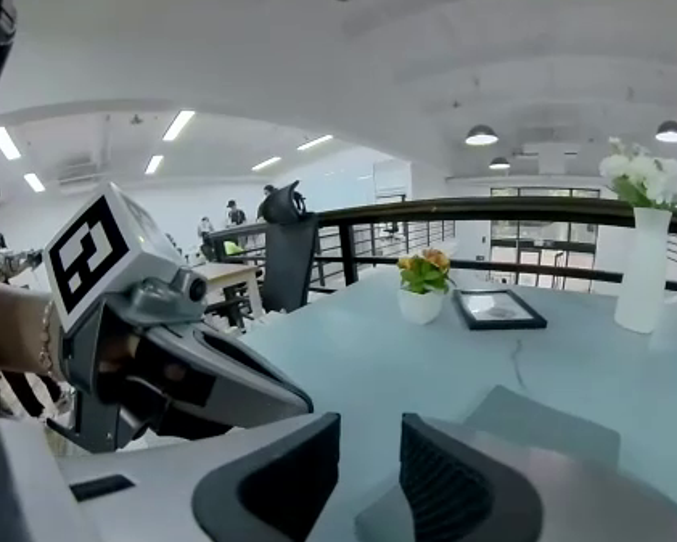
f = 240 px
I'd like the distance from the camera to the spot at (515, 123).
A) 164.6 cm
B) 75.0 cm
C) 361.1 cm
C
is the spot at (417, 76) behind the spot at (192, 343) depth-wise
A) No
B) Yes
B
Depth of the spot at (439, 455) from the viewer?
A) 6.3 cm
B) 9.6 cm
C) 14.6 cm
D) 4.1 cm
A
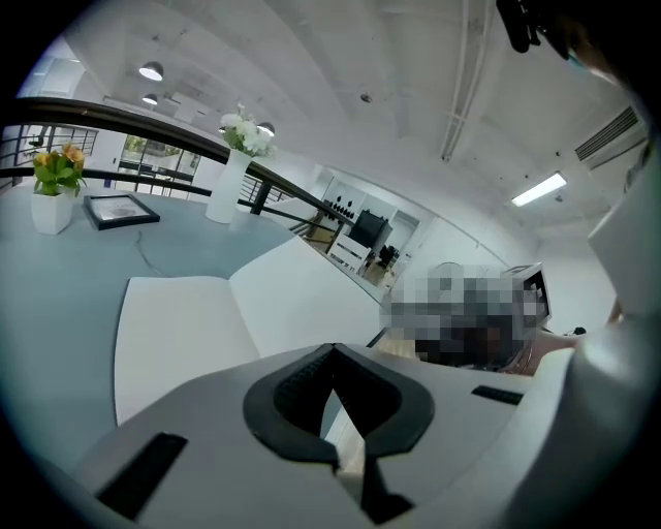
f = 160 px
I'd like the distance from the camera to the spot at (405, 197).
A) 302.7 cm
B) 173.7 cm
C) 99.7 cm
A
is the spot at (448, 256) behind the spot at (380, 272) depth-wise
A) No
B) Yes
A
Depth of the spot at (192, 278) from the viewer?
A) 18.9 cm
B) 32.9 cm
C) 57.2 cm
A
